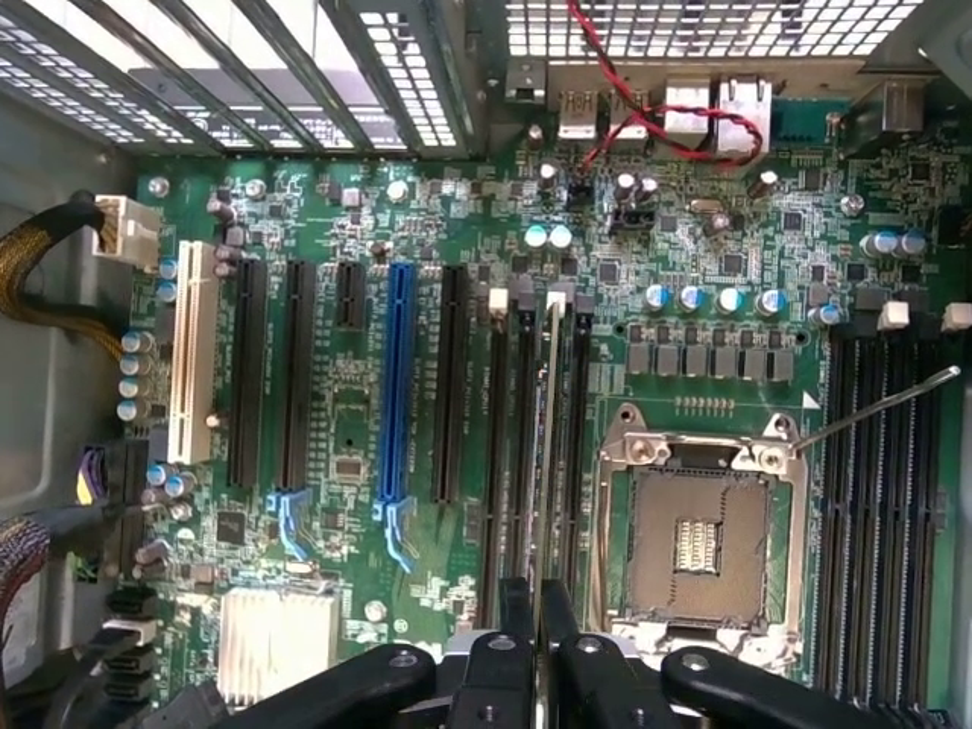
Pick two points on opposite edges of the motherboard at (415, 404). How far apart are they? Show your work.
Actual span ~ 31.8 cm
Endpoints: (120, 404), (959, 404)
Span in the image = 959 - 120 = 839 px
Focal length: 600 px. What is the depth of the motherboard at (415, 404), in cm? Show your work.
Depth = focal length * actual span / span in the image = 600 * 31.8 / 839 = 22.7 cm
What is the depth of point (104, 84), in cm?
18.4
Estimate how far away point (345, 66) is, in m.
0.168
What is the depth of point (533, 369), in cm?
22.8
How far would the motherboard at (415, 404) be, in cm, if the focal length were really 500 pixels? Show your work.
Depth = focal length * actual span / span in the image = 500 * 31.8 / 839 = 19.0 cm
